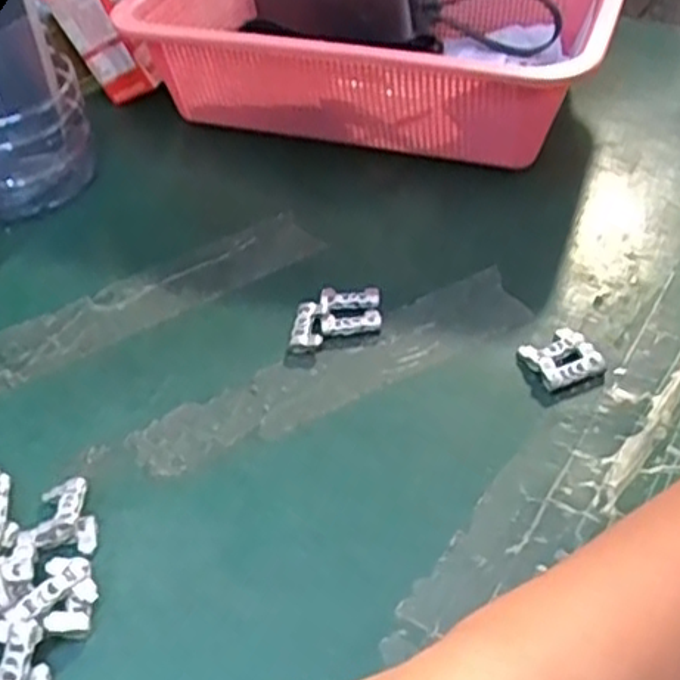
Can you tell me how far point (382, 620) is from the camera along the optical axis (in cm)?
30.4

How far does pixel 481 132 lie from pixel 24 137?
26.7 cm

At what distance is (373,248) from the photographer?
18.23 inches

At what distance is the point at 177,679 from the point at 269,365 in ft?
0.50

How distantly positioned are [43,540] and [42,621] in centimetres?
3.8

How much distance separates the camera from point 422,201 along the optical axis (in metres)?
0.49

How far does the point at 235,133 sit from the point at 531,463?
322mm

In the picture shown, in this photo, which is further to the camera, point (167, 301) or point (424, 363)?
point (167, 301)

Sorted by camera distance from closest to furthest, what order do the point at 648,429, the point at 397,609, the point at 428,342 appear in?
the point at 397,609
the point at 648,429
the point at 428,342

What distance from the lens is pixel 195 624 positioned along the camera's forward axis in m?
0.31

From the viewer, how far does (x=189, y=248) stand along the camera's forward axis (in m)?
0.47

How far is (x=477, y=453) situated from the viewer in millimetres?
358

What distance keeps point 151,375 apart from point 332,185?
0.562ft

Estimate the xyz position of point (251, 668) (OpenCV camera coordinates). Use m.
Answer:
(-0.031, 0.114, 0.294)

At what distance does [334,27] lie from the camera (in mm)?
591

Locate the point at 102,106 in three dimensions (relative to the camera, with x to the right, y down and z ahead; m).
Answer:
(-0.166, -0.163, 0.587)

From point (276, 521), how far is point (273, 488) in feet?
0.05

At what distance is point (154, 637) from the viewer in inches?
11.99

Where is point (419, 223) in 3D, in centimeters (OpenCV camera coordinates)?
(4.5, -6.6, 47.5)

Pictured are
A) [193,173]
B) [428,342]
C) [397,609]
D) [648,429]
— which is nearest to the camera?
[397,609]

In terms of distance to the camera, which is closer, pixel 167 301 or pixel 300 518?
pixel 300 518

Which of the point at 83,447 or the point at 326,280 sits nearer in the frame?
the point at 83,447

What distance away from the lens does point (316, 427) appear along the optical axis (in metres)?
0.37
